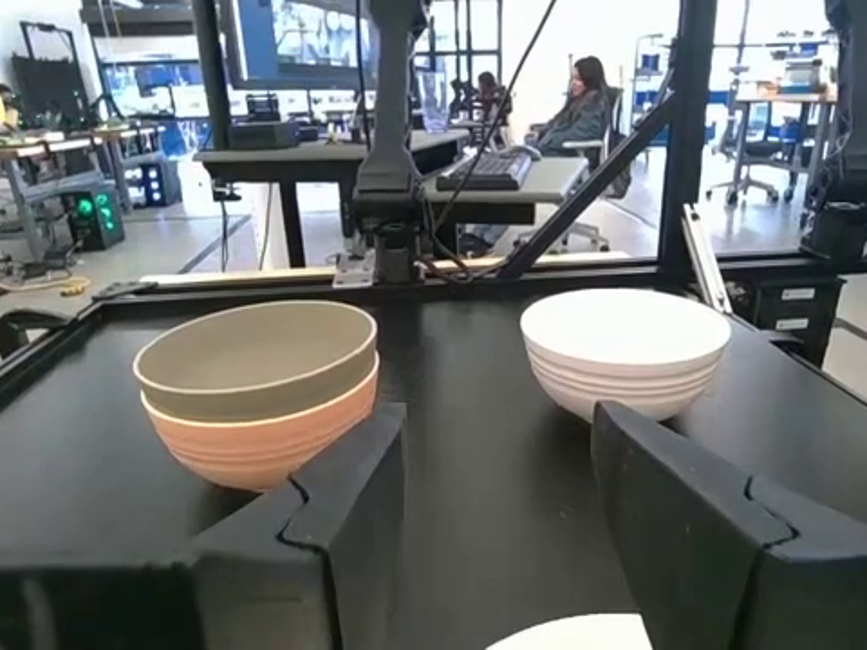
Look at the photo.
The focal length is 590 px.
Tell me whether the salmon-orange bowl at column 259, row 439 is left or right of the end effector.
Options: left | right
left
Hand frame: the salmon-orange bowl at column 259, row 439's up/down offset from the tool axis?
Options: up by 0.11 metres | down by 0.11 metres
down by 0.11 metres
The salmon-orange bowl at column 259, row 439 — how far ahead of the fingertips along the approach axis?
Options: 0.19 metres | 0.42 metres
0.19 metres
